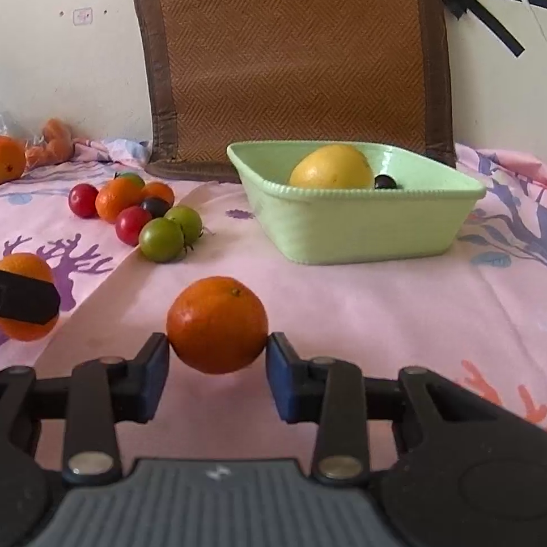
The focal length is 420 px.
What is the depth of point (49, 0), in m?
0.53
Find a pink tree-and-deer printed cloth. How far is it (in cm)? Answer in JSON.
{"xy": [538, 312], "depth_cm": 19.7}
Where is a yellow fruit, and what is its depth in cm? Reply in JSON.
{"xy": [333, 166], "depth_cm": 28.3}
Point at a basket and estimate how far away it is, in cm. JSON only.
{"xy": [314, 225], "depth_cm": 24.3}
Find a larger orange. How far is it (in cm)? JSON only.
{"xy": [217, 325], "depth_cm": 13.2}
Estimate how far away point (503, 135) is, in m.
0.44
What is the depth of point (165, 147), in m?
0.56
